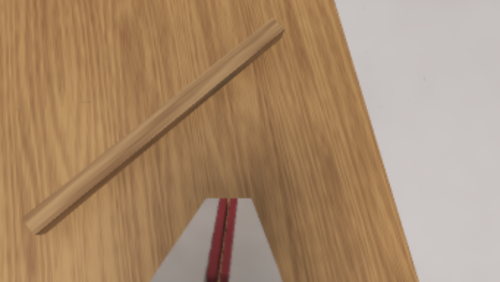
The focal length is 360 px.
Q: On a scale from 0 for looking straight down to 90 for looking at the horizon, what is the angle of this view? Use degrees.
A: 13
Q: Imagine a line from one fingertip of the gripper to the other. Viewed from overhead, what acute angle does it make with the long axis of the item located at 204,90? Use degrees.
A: 44
